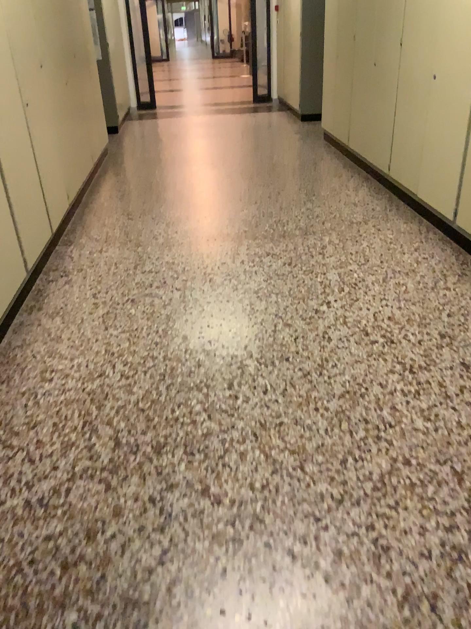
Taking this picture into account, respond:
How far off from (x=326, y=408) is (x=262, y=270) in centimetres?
132

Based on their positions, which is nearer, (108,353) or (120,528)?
(120,528)

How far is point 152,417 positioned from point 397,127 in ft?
10.3

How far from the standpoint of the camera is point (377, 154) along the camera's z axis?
4.49 metres

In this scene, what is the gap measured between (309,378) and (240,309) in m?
0.68

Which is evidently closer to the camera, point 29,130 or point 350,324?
point 350,324

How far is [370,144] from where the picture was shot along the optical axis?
15.2ft

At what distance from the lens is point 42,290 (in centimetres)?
308

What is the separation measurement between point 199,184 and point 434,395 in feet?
11.0

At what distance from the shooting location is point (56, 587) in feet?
4.72

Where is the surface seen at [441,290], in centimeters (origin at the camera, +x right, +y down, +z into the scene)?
(115, -10, 289)

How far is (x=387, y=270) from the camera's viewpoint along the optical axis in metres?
3.13

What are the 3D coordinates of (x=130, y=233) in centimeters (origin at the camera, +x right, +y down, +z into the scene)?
(-78, -55, 388)

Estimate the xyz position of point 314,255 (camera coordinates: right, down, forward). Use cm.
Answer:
(51, -34, 338)

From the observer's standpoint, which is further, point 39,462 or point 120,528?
point 39,462

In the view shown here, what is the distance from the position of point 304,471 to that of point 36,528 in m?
0.87

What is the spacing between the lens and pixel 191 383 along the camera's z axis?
2.23m

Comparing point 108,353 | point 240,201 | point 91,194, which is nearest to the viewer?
point 108,353

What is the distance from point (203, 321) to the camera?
2.68m

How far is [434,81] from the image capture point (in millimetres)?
3400

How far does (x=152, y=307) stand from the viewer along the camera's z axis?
9.34ft

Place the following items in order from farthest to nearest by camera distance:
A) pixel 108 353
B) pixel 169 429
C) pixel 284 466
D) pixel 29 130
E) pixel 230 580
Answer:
pixel 29 130 > pixel 108 353 > pixel 169 429 > pixel 284 466 > pixel 230 580

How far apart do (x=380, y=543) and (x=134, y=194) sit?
3853 millimetres
